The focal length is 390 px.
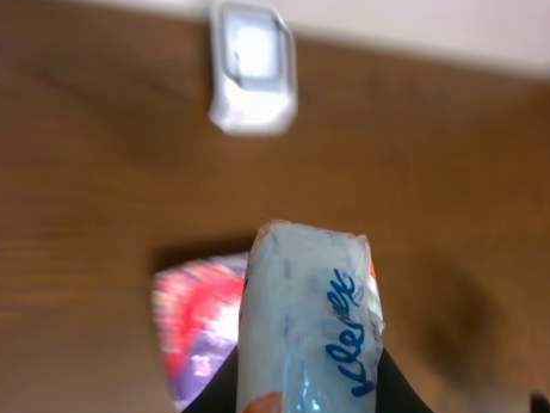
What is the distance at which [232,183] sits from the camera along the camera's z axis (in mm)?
467

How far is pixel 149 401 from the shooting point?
0.37 m

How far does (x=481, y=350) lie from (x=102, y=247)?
529 mm

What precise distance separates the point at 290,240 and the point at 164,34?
0.47 meters

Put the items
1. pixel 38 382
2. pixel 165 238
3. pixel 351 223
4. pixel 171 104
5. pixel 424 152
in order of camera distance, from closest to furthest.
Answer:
pixel 38 382 → pixel 165 238 → pixel 171 104 → pixel 351 223 → pixel 424 152

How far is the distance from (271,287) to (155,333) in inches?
13.64

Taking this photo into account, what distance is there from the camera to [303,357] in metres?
0.07

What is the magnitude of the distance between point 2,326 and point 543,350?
28.86 inches

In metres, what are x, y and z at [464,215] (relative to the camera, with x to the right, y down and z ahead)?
(0.310, 0.015, 0.611)

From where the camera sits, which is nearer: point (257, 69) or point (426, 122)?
point (257, 69)

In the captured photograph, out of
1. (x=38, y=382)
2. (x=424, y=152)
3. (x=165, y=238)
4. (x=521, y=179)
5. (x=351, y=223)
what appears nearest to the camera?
(x=38, y=382)

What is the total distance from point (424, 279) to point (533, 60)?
58.0 centimetres

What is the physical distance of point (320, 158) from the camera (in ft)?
1.73

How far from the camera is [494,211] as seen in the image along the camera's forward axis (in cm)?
64.3

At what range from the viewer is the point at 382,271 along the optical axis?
51.7 centimetres

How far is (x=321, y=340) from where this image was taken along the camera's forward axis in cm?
7.6

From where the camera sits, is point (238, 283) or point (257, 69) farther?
point (257, 69)

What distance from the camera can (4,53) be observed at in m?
0.41

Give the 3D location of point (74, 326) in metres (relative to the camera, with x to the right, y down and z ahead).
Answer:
(-0.183, 0.110, 0.367)

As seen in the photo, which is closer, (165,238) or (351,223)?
(165,238)

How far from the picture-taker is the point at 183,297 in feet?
1.17

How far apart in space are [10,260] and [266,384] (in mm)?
376

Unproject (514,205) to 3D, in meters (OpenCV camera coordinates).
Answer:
(0.436, -0.001, 0.672)
